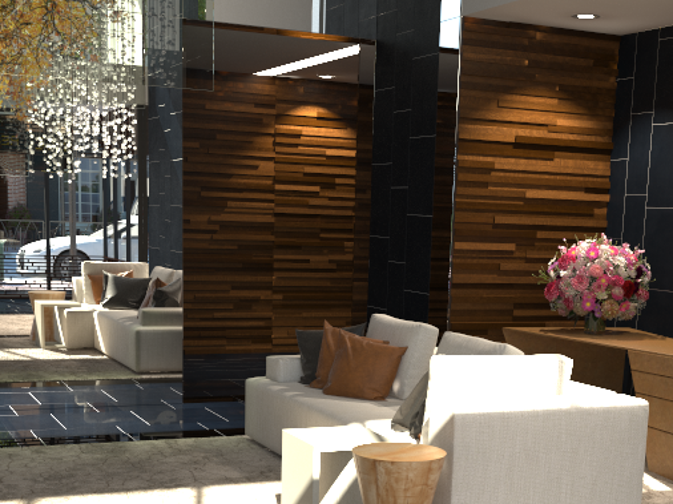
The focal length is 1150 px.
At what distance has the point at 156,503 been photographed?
5706 millimetres

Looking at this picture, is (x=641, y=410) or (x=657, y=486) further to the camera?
(x=657, y=486)

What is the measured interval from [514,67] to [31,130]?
3.25 m

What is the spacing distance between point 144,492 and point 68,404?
2.71 meters

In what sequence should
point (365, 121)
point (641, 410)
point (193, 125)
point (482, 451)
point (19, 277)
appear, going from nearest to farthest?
1. point (482, 451)
2. point (641, 410)
3. point (19, 277)
4. point (365, 121)
5. point (193, 125)

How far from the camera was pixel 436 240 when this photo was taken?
828 centimetres

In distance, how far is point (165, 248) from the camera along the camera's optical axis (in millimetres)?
8698

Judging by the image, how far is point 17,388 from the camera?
27.3 ft

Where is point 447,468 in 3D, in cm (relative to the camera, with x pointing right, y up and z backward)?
(47, -92, -482)

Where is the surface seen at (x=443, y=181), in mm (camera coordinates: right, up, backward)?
(754, 480, -8209)

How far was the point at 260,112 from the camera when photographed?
39.4 ft

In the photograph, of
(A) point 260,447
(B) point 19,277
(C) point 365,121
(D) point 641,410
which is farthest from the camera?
(C) point 365,121

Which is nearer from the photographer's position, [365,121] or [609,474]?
[609,474]

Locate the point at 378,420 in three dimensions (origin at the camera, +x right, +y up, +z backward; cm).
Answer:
(22, -87, -589)

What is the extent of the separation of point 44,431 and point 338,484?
2965 millimetres

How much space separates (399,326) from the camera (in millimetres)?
6788

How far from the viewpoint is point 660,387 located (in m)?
6.61

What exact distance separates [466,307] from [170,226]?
2280 mm

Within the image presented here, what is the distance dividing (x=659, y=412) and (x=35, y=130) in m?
4.17

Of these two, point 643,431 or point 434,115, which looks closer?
point 643,431

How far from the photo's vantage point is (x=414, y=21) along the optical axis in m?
8.69

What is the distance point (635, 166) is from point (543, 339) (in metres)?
1.41

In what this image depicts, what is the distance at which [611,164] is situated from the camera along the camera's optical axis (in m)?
8.55
